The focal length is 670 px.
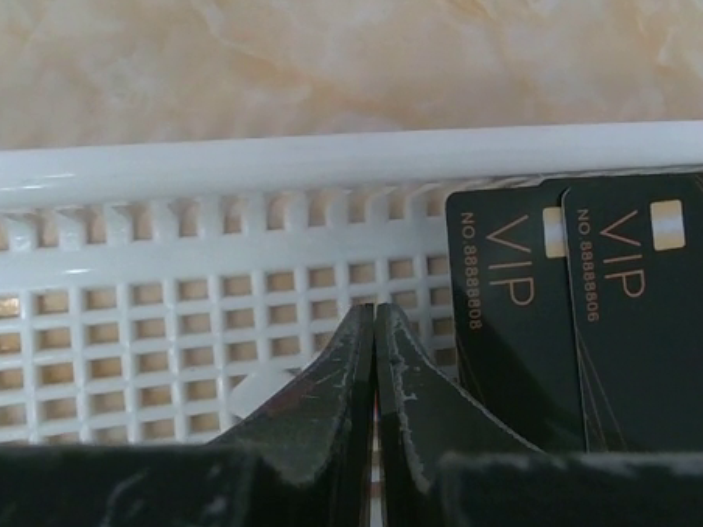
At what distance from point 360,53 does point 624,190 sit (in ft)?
0.227

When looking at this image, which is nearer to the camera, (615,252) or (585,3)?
(615,252)

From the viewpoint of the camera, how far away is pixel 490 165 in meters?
0.125

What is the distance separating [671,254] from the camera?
150 millimetres

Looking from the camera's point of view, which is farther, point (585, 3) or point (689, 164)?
point (585, 3)

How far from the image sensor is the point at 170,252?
0.488ft

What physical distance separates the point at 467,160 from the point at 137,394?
3.37 inches

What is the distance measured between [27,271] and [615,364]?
128mm

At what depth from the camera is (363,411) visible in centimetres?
9.3

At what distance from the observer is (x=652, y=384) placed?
0.151 meters

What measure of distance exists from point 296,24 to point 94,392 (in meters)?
0.093

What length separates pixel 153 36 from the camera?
0.489 ft

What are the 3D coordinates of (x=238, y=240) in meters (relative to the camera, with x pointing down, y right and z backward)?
(-0.005, -0.025, -0.152)

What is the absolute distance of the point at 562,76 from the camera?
170 millimetres

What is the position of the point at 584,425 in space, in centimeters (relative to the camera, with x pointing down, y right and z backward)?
(3.6, 5.2, -14.8)

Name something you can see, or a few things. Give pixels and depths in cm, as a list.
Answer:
- white slotted tray (202, 167): 11.3 cm

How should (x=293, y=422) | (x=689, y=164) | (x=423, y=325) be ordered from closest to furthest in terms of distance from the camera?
1. (x=293, y=422)
2. (x=689, y=164)
3. (x=423, y=325)

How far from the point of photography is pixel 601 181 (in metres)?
0.145
